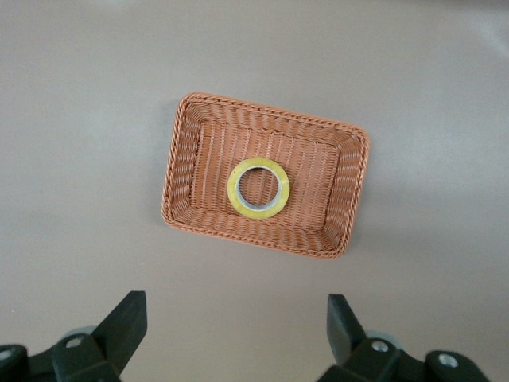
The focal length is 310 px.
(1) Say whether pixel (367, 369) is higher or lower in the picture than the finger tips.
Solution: lower
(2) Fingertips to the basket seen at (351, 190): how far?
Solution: 43.6 centimetres
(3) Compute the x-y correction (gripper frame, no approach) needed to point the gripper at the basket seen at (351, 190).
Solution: right by 17.9 centimetres, then up by 3.5 centimetres
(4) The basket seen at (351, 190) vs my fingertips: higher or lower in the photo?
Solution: higher
